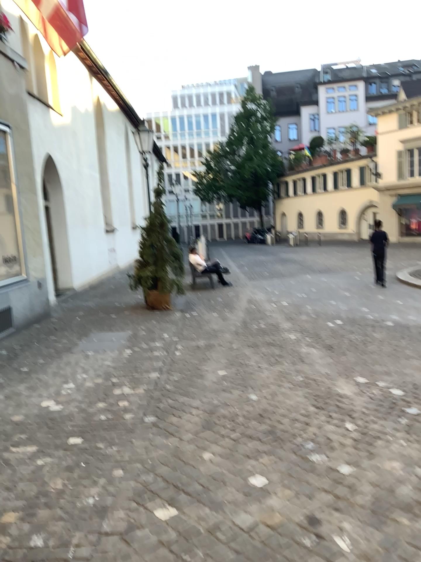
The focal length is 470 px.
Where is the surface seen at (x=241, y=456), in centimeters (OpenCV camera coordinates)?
(22, 124, 318)

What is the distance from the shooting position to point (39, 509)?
265cm

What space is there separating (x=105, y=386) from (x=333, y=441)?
8.55 ft

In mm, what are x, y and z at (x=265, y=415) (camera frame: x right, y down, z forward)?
(466, 1170, 3904)

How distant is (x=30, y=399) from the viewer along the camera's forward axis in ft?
15.4

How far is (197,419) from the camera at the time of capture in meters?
3.93

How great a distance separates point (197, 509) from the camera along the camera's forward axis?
256 centimetres

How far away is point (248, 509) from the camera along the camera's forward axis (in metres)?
2.53

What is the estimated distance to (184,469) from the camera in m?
3.04

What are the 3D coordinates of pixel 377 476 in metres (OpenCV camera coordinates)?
(0.99, 1.19, 2.76)

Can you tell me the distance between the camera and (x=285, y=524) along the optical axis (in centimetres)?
236

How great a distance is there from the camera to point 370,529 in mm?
2270

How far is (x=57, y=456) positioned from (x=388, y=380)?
3.06m

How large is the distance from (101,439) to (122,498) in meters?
0.96

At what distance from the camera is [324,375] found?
4793 mm
